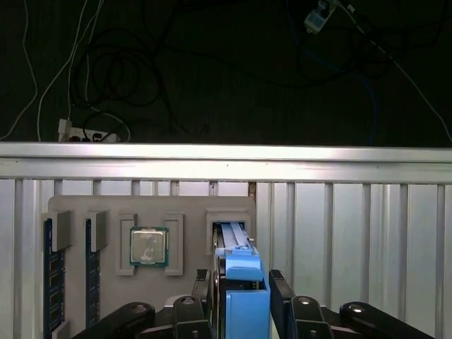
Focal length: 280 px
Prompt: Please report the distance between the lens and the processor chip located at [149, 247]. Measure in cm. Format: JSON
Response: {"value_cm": 26.5}

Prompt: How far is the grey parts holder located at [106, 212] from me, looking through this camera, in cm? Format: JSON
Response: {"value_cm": 27.4}

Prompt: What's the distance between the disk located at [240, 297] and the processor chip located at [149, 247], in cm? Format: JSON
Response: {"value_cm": 16.0}

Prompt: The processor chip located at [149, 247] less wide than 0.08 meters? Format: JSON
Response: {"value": true}

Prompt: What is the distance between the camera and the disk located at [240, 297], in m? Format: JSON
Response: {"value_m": 0.127}

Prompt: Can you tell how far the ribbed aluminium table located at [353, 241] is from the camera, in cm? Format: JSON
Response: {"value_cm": 28.9}

